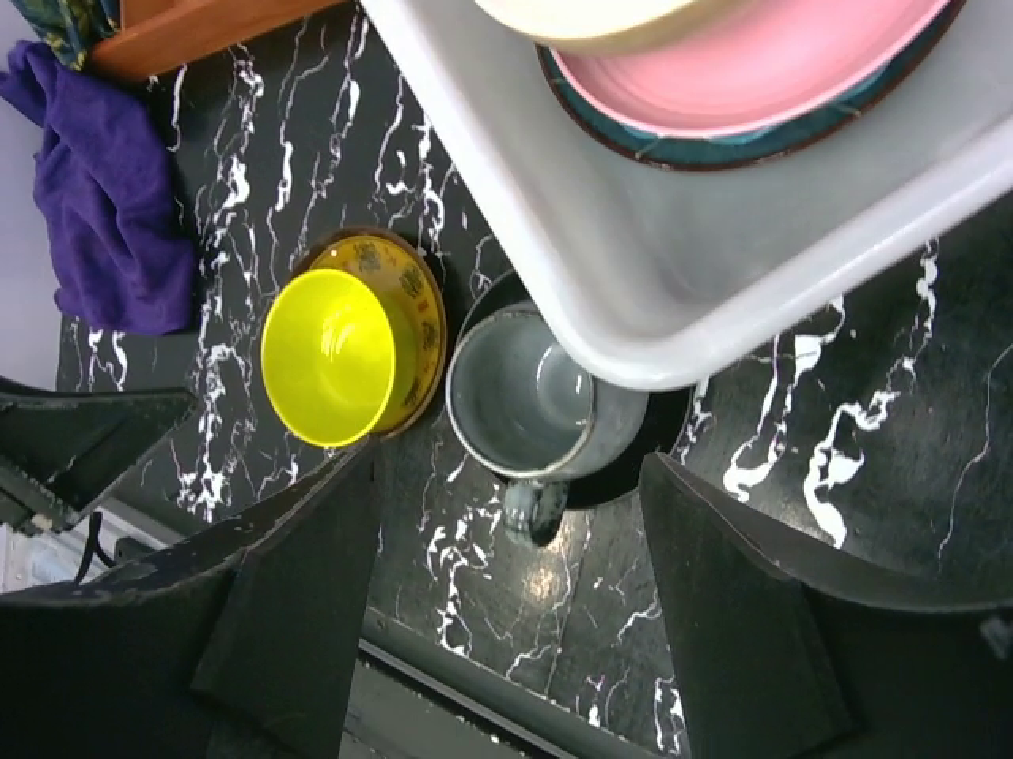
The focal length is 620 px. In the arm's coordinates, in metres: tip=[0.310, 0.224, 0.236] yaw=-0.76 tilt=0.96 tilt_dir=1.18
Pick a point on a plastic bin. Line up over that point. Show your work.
Plastic bin: at (659, 272)
Where the gripper would land: (690, 419)
Error right in the image ≈ -0.016 m
Error up in the image ≈ 0.080 m
Image right, in the arm's axes = (cos(yaw), sin(yaw)) = (cos(-0.76), sin(-0.76)) = (0.725, -0.689)
Image up, in the arm's axes = (-sin(yaw), cos(yaw)) = (0.689, 0.725)
Move = error right × image right + error up × image up = -0.016 × (0.725, -0.689) + 0.080 × (0.689, 0.725) = (0.044, 0.069) m
Goal = tip + move = (0.310, 0.224) + (0.044, 0.069) = (0.354, 0.293) m
Distance to move = √(0.044² + 0.069²) = 0.082 m
Lined up to begin with (within 0.02 m)? 0.082 ≥ 0.02, so no
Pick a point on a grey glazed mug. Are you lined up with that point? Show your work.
Grey glazed mug: at (535, 418)
Where the gripper would land: (690, 419)
Error right in the image ≈ -0.091 m
Error up in the image ≈ -0.001 m
Image right, in the arm's axes = (cos(yaw), sin(yaw)) = (cos(-0.76), sin(-0.76)) = (0.725, -0.689)
Image up, in the arm's axes = (-sin(yaw), cos(yaw)) = (0.689, 0.725)
Move = error right × image right + error up × image up = -0.091 × (0.725, -0.689) + (-0.001) × (0.689, 0.725) = (-0.067, 0.062) m
Goal = tip + move = (0.310, 0.224) + (-0.067, 0.062) = (0.243, 0.286) m
Distance to move = √((-0.067)² + 0.062²) = 0.091 m
Lined up (within 0.02 m)? 0.091 ≥ 0.02, so no
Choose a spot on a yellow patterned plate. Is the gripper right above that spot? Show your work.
Yellow patterned plate: at (377, 256)
Where the gripper would land: (690, 419)
Error right in the image ≈ -0.212 m
Error up in the image ≈ 0.109 m
Image right, in the arm's axes = (cos(yaw), sin(yaw)) = (cos(-0.76), sin(-0.76)) = (0.725, -0.689)
Image up, in the arm's axes = (-sin(yaw), cos(yaw)) = (0.689, 0.725)
Move = error right × image right + error up × image up = -0.212 × (0.725, -0.689) + 0.109 × (0.689, 0.725) = (-0.079, 0.225) m
Goal = tip + move = (0.310, 0.224) + (-0.079, 0.225) = (0.231, 0.449) m
Distance to move = √((-0.079)² + 0.225²) = 0.238 m
Lined up (within 0.02 m)? 0.238 ≥ 0.02, so no
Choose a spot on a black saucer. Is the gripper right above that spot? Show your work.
Black saucer: at (610, 483)
Where the gripper would land: (690, 419)
Error right in the image ≈ -0.044 m
Error up in the image ≈ -0.036 m
Image right, in the arm's axes = (cos(yaw), sin(yaw)) = (cos(-0.76), sin(-0.76)) = (0.725, -0.689)
Image up, in the arm's axes = (-sin(yaw), cos(yaw)) = (0.689, 0.725)
Move = error right × image right + error up × image up = -0.044 × (0.725, -0.689) + (-0.036) × (0.689, 0.725) = (-0.057, 0.004) m
Goal = tip + move = (0.310, 0.224) + (-0.057, 0.004) = (0.253, 0.228) m
Distance to move = √((-0.057)² + 0.004²) = 0.057 m
Lined up (within 0.02 m)? 0.057 ≥ 0.02, so no
